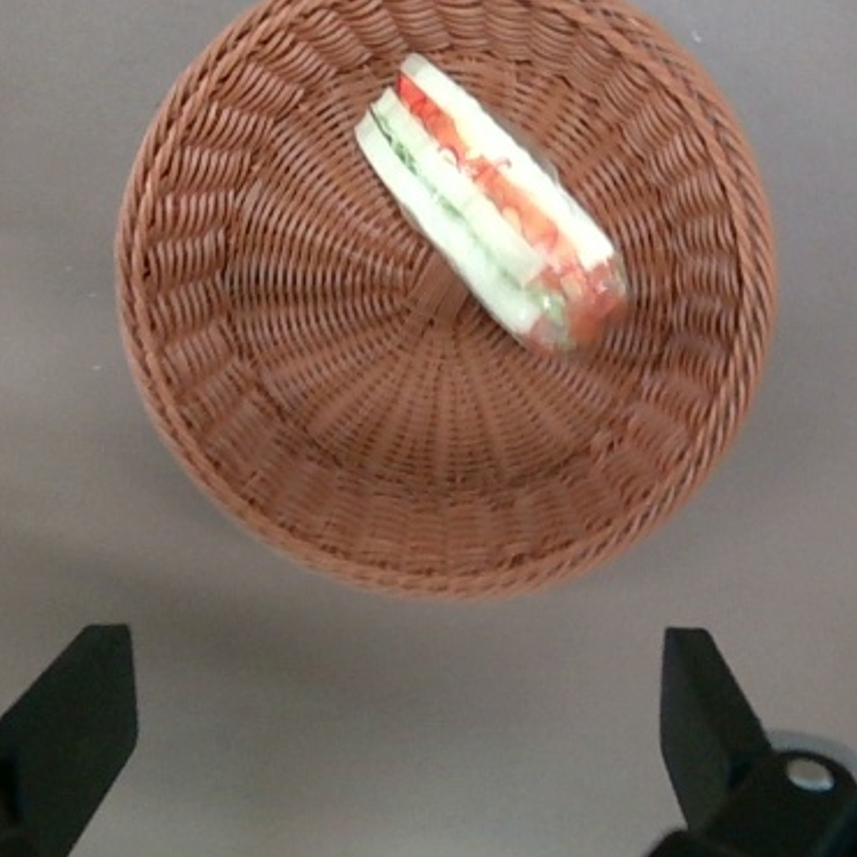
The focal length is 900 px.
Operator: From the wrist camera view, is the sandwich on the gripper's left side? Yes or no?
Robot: no
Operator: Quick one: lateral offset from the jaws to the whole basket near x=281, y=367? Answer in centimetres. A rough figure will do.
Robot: 8 centimetres to the left
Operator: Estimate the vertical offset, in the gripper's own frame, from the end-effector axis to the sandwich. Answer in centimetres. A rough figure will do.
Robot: 8 centimetres up
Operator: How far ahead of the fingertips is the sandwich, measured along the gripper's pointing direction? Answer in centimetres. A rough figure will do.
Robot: approx. 19 centimetres
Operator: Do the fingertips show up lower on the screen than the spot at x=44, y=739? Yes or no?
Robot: no
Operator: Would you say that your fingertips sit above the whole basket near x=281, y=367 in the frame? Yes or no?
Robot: no
